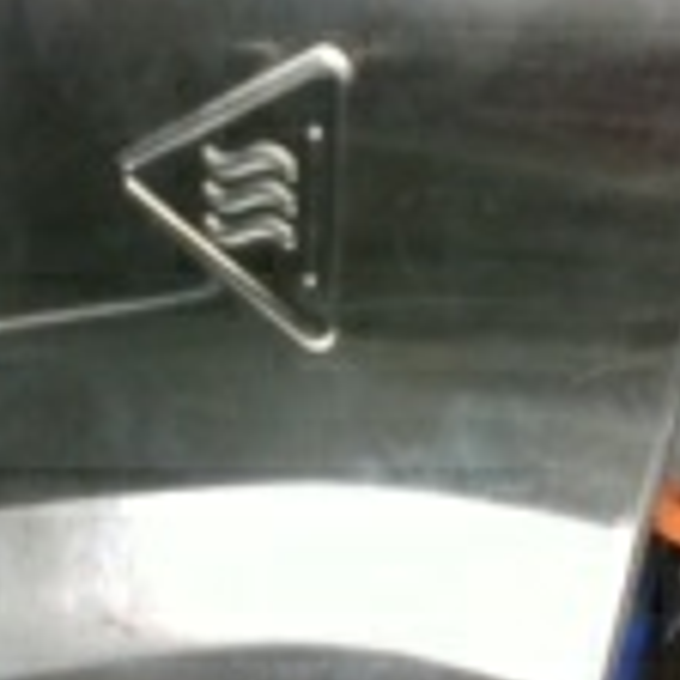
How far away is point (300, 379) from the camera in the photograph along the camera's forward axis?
11.2 cm

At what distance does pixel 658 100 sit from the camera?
8.6cm

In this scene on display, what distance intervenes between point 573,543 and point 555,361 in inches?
0.91

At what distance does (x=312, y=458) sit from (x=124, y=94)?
48mm

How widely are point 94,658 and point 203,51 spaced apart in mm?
94

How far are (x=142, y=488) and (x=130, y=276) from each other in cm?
3.1

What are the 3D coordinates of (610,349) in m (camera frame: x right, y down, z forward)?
(0.029, 0.001, 0.097)

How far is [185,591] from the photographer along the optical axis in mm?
133

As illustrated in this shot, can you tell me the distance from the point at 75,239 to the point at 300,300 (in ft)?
0.098

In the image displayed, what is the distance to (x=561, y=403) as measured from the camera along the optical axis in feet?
0.332

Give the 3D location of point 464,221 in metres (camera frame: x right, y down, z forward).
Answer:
(0.013, -0.013, 0.097)

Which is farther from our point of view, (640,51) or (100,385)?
(100,385)

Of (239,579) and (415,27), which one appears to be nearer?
(415,27)

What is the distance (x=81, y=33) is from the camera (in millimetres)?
105

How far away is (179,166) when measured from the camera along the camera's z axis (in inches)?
4.22

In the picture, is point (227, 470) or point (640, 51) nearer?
point (640, 51)

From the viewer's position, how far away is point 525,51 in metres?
0.089

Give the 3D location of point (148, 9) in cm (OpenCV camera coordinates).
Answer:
(-2.0, -3.5, 10.2)

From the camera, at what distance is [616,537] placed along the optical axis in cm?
10.5

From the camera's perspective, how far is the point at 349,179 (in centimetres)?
10.0

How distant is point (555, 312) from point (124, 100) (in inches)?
2.11
